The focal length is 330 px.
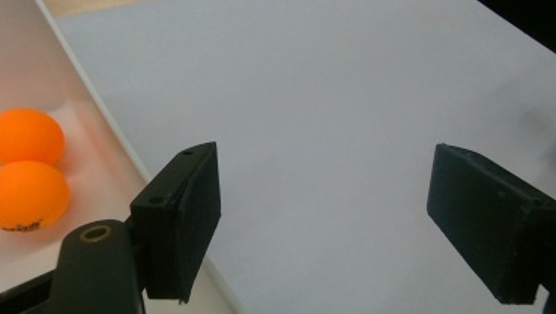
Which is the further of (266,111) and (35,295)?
(266,111)

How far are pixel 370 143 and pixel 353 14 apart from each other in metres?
0.205

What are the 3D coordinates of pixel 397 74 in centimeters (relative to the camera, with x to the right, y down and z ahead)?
(13.4, -9.3, 36.1)

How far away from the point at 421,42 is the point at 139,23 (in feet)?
1.077

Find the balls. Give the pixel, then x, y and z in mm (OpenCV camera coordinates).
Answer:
(23,167), at (-137, 6, 180)

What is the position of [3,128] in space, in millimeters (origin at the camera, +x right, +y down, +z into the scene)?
(-152, -16, 187)

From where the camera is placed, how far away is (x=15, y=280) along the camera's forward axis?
0.619 feet

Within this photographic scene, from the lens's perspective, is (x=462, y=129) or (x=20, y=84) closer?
(x=20, y=84)

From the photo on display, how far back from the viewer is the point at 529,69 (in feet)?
1.378

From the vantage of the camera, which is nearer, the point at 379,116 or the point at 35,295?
the point at 35,295

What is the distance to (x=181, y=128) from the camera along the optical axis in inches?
10.55

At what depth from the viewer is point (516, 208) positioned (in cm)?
6.8

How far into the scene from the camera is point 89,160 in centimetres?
23.4

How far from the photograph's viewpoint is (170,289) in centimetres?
7.3

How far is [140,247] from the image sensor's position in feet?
0.228

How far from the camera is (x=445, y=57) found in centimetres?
39.8

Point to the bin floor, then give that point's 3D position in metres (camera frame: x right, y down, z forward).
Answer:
[86,141], at (-0.138, -0.011, 0.241)

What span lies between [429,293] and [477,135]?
187 mm

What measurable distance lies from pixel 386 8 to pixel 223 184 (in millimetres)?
347
